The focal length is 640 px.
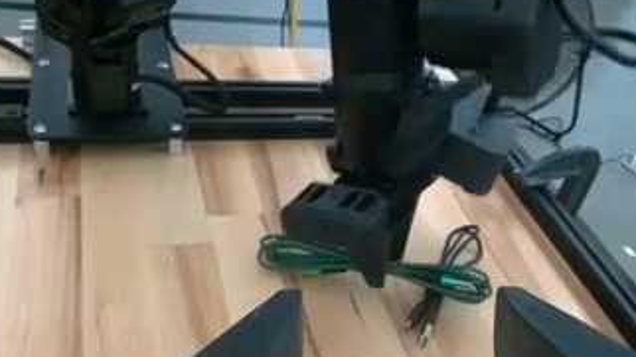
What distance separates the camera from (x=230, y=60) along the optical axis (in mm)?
693

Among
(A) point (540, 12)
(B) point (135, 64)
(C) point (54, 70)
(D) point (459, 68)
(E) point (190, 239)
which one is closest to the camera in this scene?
(A) point (540, 12)

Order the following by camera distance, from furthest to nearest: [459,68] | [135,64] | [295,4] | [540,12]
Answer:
1. [295,4]
2. [135,64]
3. [459,68]
4. [540,12]

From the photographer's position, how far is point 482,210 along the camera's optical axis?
1.900 ft

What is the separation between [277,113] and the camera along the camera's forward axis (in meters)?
0.622

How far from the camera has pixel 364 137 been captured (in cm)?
38.8

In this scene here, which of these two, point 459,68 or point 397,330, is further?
point 397,330

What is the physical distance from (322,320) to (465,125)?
168mm

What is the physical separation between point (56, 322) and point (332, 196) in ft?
0.642

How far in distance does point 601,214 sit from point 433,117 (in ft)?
6.583

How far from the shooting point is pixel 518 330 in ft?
0.302

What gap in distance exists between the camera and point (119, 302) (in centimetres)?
42.5

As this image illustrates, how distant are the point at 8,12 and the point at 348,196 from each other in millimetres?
2488

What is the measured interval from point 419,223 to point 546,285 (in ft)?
0.379

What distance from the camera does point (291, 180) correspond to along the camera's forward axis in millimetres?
561

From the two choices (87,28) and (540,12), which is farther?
(87,28)

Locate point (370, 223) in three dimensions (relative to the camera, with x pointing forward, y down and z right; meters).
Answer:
(0.345, 0.025, 0.029)

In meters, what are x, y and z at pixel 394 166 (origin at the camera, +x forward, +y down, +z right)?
(0.385, -0.007, 0.046)

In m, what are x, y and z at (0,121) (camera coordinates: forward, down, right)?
(0.527, -0.045, -0.254)

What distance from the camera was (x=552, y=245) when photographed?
0.558 meters

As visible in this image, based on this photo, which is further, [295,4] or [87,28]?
[295,4]

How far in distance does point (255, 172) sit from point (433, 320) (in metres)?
0.207

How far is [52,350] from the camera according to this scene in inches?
15.28
